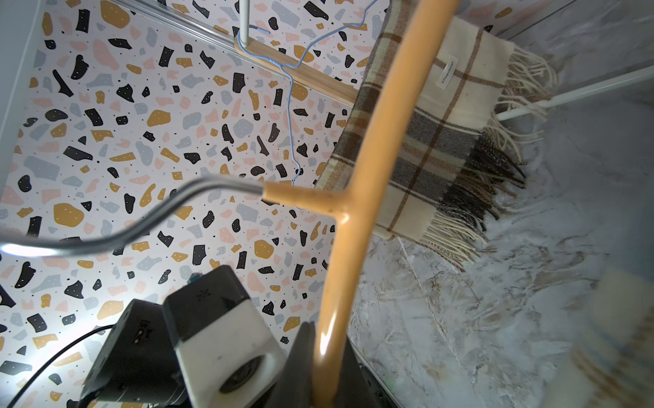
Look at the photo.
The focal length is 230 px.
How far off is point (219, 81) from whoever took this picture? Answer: about 26.9 inches
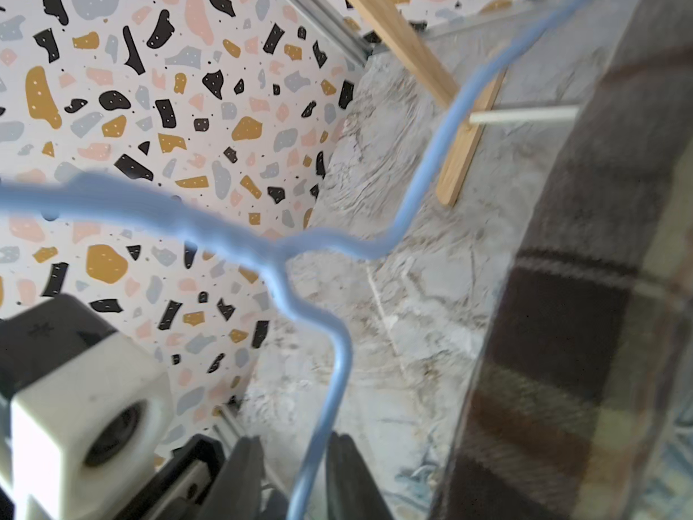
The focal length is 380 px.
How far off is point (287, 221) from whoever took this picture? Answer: about 30.0 inches
